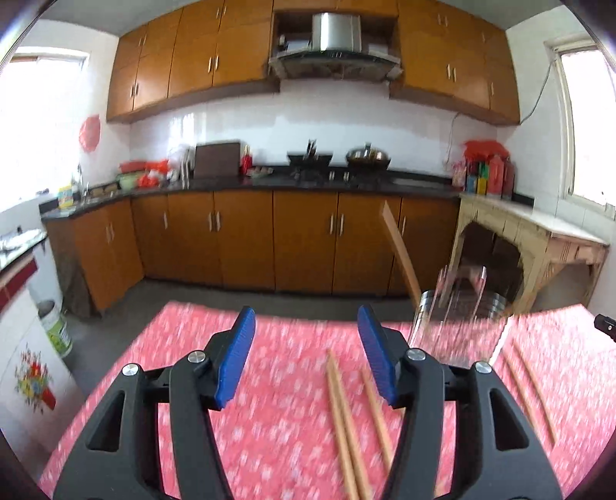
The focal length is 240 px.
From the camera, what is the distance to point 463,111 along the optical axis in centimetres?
141.0

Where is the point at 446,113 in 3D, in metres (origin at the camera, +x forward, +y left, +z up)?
(1.540, -1.193, 1.175)

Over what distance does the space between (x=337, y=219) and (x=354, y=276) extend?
400 millimetres

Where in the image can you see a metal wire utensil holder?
(458, 327)

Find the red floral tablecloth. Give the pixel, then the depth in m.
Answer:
(269, 404), 0.258 m

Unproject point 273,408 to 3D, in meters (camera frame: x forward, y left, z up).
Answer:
(0.252, 0.043, -0.202)

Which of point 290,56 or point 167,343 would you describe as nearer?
point 167,343

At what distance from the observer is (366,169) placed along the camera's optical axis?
1.483 m

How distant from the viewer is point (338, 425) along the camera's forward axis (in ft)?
0.742

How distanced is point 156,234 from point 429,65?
231.3 cm

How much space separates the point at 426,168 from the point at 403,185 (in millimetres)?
476

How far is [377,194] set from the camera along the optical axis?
130.4 centimetres

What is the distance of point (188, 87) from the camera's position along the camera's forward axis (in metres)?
1.283

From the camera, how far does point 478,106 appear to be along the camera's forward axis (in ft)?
3.869

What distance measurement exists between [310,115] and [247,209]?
0.945 m

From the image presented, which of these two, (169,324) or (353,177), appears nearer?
(169,324)

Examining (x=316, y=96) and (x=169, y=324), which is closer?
(x=169, y=324)

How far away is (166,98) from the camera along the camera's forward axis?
4.305 ft

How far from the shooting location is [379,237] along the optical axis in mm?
1402
